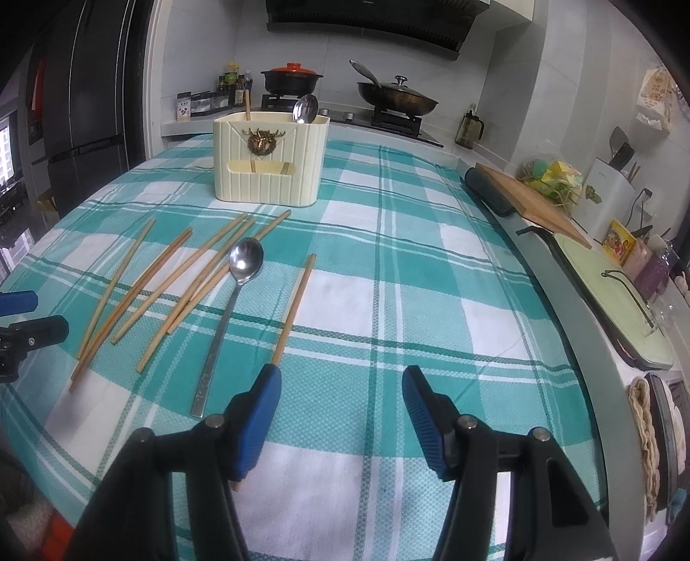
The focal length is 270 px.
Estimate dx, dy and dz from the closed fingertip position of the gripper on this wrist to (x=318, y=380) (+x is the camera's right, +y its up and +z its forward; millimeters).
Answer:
(-17, -23, 55)

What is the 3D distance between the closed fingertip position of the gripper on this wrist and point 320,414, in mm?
57

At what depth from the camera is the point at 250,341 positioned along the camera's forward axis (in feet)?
0.646

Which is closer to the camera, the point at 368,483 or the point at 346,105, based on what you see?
the point at 368,483

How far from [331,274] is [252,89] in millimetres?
1310

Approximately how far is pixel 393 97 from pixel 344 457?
98.8 centimetres

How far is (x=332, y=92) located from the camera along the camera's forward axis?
1000 millimetres

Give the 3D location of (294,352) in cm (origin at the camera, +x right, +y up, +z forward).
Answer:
(-3.5, -4.1, 19.7)

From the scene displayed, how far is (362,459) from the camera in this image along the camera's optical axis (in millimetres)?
146

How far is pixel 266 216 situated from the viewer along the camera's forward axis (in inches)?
13.07

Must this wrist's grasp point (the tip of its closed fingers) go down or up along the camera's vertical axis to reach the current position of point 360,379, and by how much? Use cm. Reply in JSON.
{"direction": "down", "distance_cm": 2.4}

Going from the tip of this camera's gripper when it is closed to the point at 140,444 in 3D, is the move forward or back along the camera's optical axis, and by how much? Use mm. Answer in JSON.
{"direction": "back", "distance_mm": 76}

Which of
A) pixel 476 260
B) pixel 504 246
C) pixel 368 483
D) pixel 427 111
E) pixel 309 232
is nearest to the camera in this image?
pixel 368 483

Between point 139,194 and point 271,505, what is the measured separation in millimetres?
500

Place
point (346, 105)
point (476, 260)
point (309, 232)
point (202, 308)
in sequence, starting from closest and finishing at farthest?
point (202, 308)
point (309, 232)
point (476, 260)
point (346, 105)

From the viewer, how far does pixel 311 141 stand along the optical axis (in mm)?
296

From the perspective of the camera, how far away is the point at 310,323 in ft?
0.726

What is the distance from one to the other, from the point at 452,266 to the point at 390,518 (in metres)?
0.288

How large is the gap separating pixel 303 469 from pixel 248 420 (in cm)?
9.0

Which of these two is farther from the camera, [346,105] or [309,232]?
[346,105]

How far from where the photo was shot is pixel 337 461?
14.3 centimetres

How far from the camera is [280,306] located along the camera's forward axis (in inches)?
8.99

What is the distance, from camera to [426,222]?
39.4cm

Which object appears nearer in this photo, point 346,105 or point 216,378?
point 216,378

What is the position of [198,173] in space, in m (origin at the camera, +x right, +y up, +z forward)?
(-0.279, 0.245, 0.425)

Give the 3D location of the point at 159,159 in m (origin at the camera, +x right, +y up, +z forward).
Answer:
(-0.461, 0.354, 0.491)

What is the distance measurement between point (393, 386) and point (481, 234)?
0.358 metres
